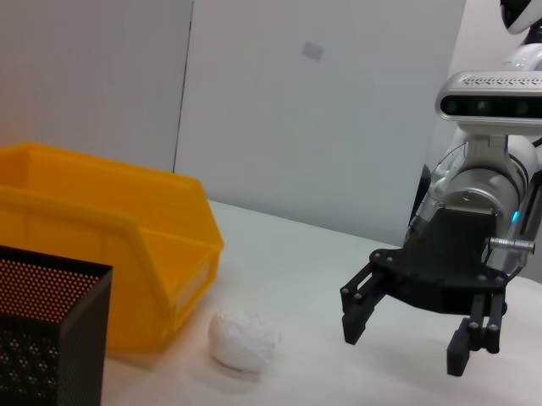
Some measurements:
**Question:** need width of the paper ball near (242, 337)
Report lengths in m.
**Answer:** My estimate is 0.057 m.

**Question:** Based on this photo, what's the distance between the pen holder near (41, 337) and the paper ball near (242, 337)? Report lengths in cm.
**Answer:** Best guess: 19.9 cm.

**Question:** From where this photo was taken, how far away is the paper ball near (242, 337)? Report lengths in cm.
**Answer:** Roughly 42.2 cm.

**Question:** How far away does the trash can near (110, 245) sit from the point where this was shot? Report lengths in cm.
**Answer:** The depth is 38.5 cm.

